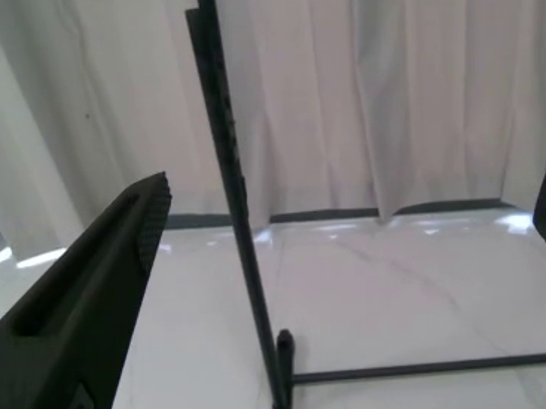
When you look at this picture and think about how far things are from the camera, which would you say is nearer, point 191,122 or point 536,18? point 536,18
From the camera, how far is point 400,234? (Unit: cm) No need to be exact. 139 centimetres
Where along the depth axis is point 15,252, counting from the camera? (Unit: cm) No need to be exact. 153 centimetres
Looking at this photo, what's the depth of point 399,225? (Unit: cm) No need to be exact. 143 centimetres
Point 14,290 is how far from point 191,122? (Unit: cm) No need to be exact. 69 centimetres
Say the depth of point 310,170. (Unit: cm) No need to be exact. 147 centimetres
